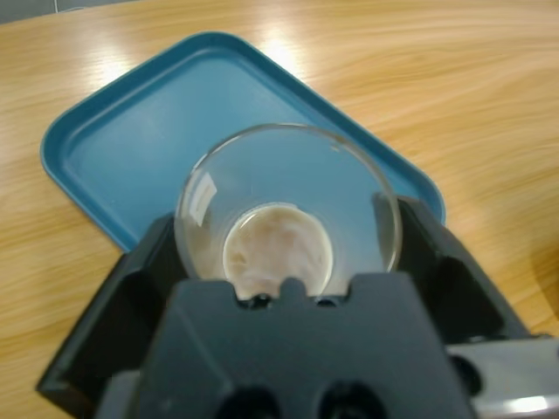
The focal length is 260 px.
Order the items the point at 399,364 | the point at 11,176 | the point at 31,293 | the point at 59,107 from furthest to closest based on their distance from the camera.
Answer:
the point at 59,107 > the point at 11,176 > the point at 31,293 > the point at 399,364

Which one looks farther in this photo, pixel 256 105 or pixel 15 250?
pixel 256 105

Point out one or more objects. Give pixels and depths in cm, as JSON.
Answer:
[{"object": "blue tray", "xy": [132, 139], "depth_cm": 18.0}]

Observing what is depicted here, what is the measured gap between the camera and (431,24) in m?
0.262

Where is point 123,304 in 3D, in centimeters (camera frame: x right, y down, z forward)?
(-4.6, 2.2, 7.3)

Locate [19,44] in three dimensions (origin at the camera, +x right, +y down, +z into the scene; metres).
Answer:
(-0.217, -0.148, 0.197)

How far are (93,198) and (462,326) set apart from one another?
0.199 m

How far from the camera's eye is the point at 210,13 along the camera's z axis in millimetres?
231

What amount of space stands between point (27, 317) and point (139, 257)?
11.8 cm

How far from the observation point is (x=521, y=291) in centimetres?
17.5

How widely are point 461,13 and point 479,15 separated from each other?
0.025 meters

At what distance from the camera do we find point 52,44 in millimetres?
200

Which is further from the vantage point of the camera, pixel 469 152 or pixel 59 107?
pixel 469 152

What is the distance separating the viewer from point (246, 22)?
23.3 centimetres

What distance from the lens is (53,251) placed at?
150mm

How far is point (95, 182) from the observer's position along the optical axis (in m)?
0.166

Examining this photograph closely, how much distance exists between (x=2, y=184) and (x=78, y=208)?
0.177 feet

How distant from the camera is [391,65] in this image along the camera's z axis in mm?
235
